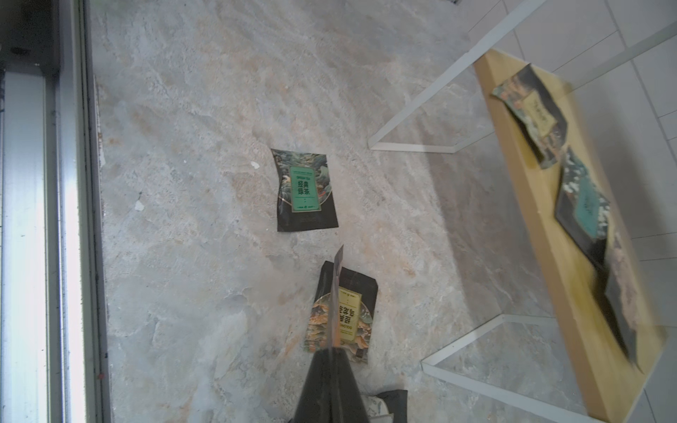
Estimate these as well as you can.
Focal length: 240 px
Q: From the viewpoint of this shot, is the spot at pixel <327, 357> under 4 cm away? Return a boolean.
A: false
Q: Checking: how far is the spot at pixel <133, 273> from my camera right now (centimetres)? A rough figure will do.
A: approximately 19 cm
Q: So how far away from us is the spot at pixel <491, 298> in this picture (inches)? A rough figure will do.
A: approximately 15 in
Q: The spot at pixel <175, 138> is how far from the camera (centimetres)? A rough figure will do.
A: approximately 23 cm
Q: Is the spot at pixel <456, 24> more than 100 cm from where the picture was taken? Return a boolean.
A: false
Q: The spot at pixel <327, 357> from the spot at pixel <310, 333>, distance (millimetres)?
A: approximately 168 mm
